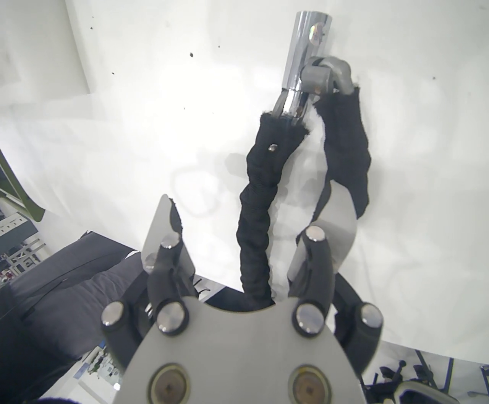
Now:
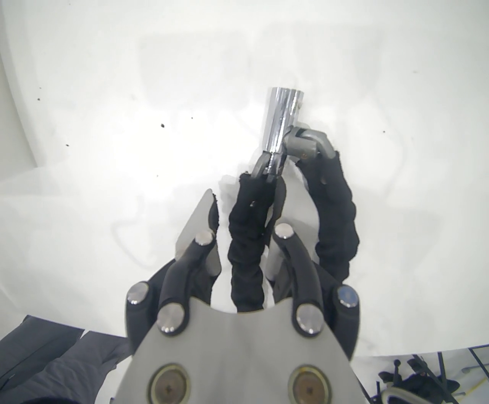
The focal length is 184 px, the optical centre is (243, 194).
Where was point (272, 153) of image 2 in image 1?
[290, 91]
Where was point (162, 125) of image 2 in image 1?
[191, 55]
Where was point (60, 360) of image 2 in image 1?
[105, 272]
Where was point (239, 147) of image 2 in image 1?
[262, 82]
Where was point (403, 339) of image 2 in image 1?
[407, 330]
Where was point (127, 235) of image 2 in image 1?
[157, 165]
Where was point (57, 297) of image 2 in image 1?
[103, 213]
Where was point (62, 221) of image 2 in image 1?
[108, 146]
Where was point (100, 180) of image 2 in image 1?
[138, 109]
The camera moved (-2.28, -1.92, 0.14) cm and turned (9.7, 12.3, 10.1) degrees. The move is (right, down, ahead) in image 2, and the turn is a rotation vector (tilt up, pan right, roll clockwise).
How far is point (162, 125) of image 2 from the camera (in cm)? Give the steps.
In image 1: (191, 55)
Lens distortion: too large to triangulate
Depth ≈ 12.7 cm
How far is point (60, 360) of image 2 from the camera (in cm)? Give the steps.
In image 1: (105, 272)
Lens distortion: too large to triangulate
Depth ≈ 57.1 cm
